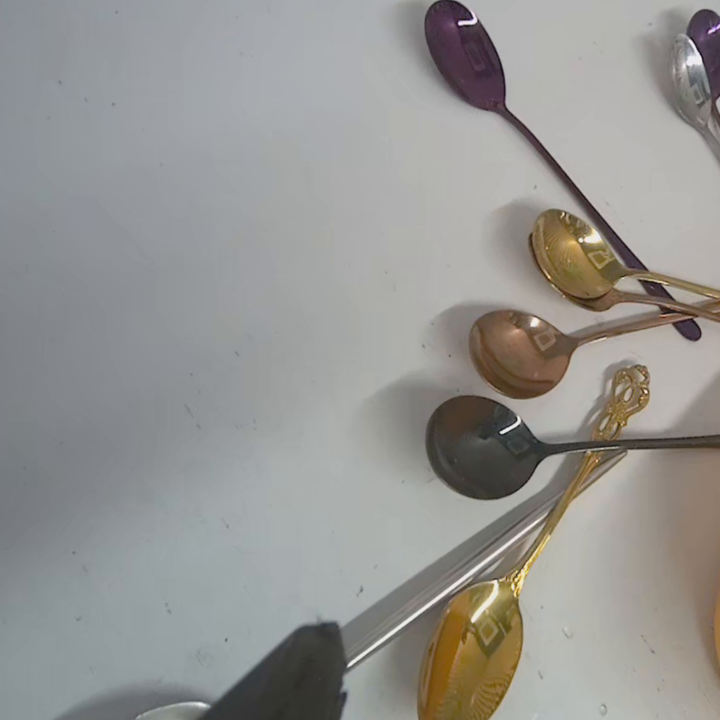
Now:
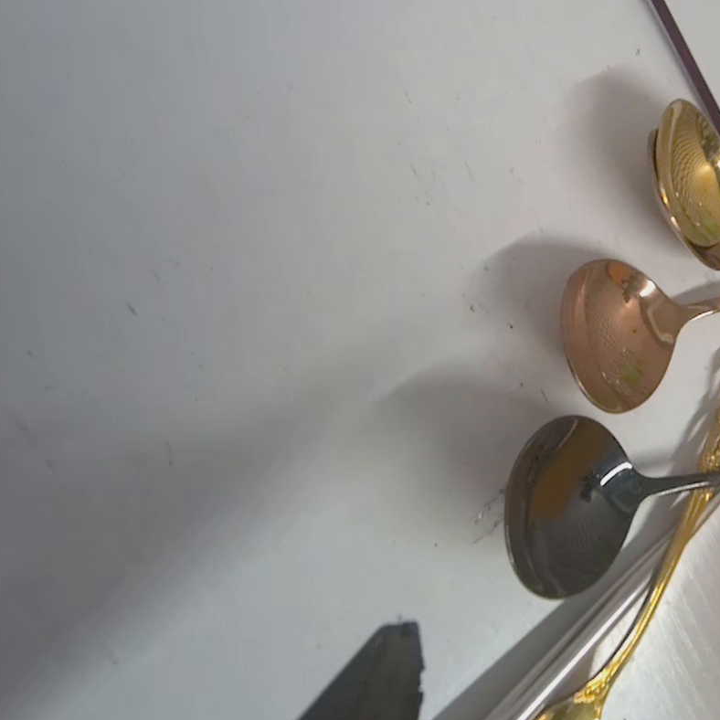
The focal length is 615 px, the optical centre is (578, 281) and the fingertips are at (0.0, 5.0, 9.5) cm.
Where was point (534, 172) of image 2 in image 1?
[465, 266]
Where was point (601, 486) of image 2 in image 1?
[498, 435]
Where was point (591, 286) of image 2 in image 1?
[493, 324]
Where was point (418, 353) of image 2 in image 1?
[388, 373]
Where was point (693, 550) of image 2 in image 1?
[594, 497]
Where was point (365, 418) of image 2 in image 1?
[351, 409]
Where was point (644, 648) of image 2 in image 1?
[549, 555]
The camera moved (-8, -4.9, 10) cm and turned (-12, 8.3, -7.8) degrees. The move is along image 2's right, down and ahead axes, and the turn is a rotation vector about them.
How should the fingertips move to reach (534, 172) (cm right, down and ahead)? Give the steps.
Same point in image 1: (465, 266)
Lens distortion: small
With the camera's turn undone = (465, 266) rotated by (12, -8.3, 7.8) degrees = (377, 109)
Disparity in x = 377 - 534 = -157 px
Pixels from centre = 377 - 578 = -201 px
Depth = (focal length · move right - pixels from centre · move ahead) / disparity = (615 · (-8) - (-201) · 10) / (-157) = (-4920 - (-2010)) / (-157) = -2910 / (-157) = 18.5 cm
Right of the camera ≈ -1.3 cm
Down from the camera ≈ -3.1 cm
From the fingertips = (right, down, depth) - fingertips = (-1.3, -3.1, 18.5) - (0.0, 5.0, 9.5) = (-1.3, -8.1, 9.0) cm
Would the fingertips close on that exact spot? no
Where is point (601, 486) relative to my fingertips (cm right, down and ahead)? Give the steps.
Same point in image 1: (498, 435)
Lens distortion: small
With the camera's turn undone = (498, 435) rotated by (12, -8.3, 7.8) degrees = (397, 288)
Disparity in x = 397 - 601 = -204 px
Pixels from centre = 397 - 578 = -181 px
Depth = (focal length · move right - pixels from centre · move ahead) / disparity = (615 · (-8) - (-181) · 10) / (-204) = (-4920 - (-1810)) / (-204) = -3110 / (-204) = 15.2 cm
Right of the camera ≈ 0.5 cm
Down from the camera ≈ 4.7 cm
From the fingertips = (right, down, depth) - fingertips = (0.5, 4.7, 15.2) - (0.0, 5.0, 9.5) = (0.5, -0.3, 5.7) cm
Would the fingertips close on that exact spot? no
